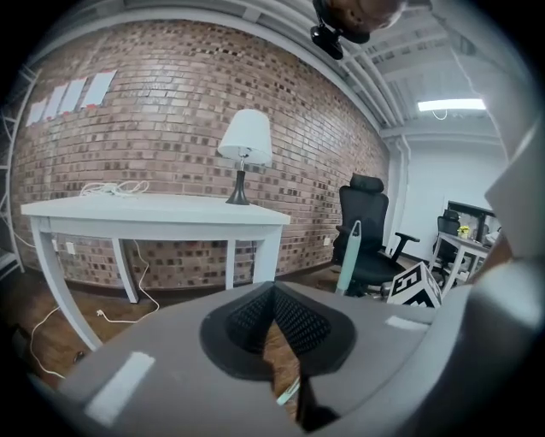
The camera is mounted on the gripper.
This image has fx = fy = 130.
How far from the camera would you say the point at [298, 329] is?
Around 6.6 centimetres

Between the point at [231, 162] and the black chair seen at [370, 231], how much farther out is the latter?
Around 23.1 centimetres

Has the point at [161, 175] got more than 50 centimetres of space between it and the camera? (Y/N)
Y

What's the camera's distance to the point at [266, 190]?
Around 95.5 centimetres

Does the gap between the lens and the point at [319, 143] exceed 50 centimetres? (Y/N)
Y

